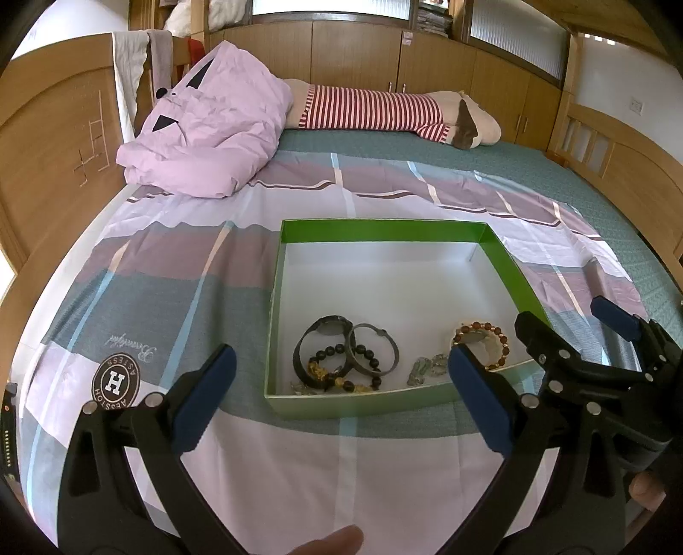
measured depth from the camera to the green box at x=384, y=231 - 0.322 m.
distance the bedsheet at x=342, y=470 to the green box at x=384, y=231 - 0.269 m.
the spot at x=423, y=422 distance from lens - 0.212 m.
